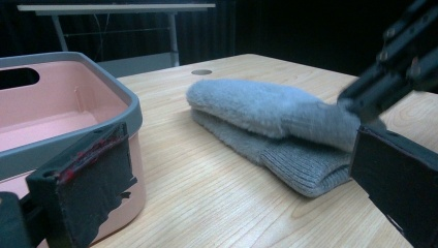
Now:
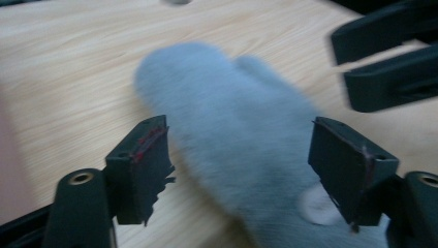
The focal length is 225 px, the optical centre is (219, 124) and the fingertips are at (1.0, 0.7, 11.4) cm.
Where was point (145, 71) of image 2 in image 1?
[198, 87]
